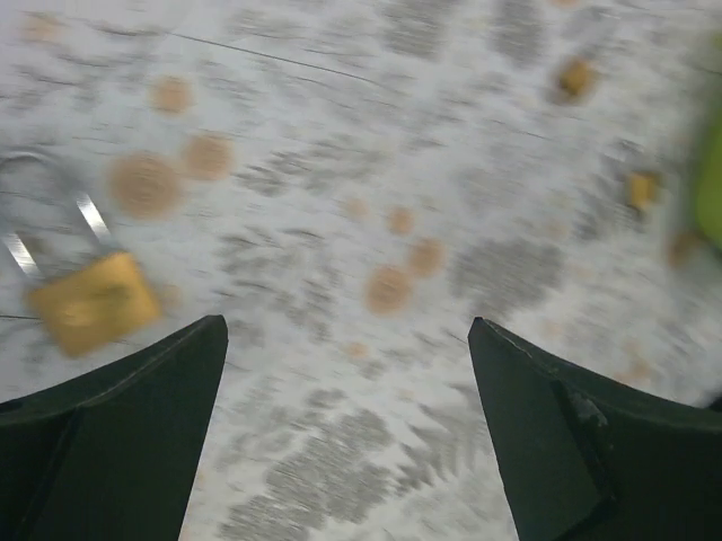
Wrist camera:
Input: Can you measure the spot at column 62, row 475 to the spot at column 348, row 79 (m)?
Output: It comes to 0.283 meters.
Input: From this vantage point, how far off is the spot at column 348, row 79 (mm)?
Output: Roughly 295 millimeters.
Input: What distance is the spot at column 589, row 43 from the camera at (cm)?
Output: Estimated at 37.6 centimeters.
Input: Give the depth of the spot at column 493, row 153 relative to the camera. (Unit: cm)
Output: 35.8 centimeters or so.
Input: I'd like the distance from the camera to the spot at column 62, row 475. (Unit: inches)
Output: 2.6 inches or so.
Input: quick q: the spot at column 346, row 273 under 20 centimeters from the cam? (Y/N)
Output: N.
